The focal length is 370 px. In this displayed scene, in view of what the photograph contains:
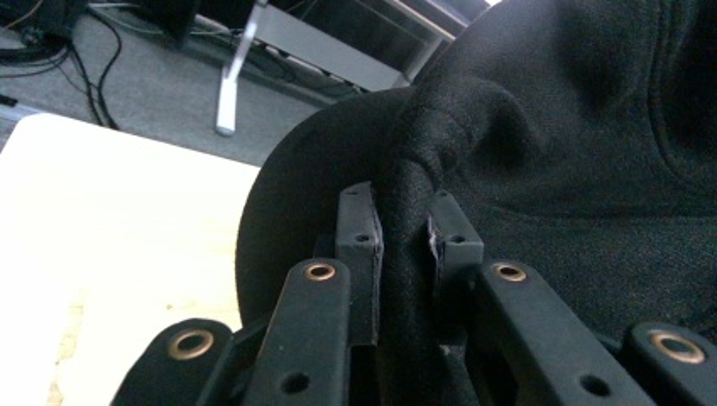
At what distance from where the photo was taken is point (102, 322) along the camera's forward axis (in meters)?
0.275

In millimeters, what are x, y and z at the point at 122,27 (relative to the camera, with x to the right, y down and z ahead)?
(-941, -699, 1450)

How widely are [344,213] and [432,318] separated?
32 mm

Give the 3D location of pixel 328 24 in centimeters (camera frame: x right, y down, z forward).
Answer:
(-12.8, -77.0, 157.4)

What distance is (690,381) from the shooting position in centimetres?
5.1

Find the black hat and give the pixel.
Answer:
[543, 142]

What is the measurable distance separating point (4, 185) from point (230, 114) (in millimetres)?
1196

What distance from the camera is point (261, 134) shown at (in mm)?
1499

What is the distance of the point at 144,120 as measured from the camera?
120.9 centimetres

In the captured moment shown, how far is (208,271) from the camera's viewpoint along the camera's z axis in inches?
13.69

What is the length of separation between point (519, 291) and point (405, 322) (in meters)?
0.026

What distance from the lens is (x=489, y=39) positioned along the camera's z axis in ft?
0.400

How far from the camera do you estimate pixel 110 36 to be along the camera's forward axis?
138.7 centimetres

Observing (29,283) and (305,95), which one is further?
(305,95)

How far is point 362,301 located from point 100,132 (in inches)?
16.31

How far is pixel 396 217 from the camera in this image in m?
0.089

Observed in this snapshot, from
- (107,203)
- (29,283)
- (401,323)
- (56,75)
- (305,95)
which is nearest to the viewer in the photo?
(401,323)

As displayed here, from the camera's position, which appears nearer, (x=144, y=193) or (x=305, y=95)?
(x=144, y=193)
